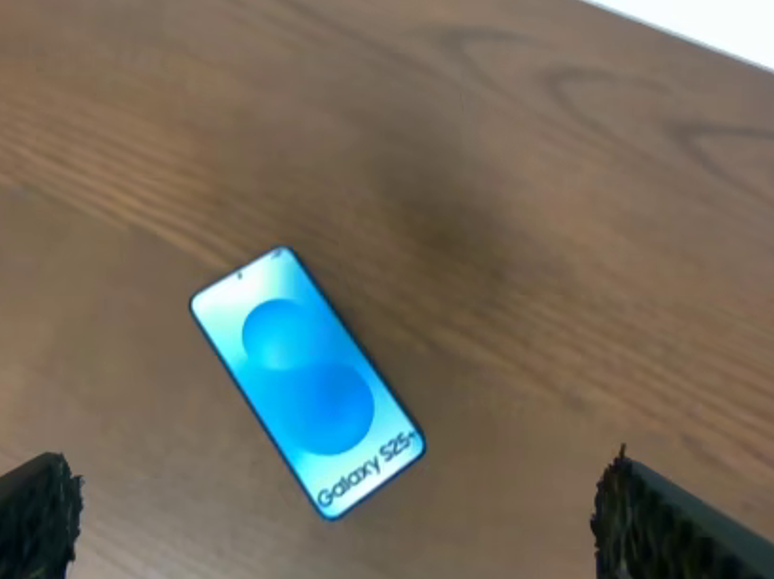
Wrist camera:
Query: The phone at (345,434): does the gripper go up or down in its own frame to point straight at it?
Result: down
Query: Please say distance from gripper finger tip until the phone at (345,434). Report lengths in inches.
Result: 10.8 inches
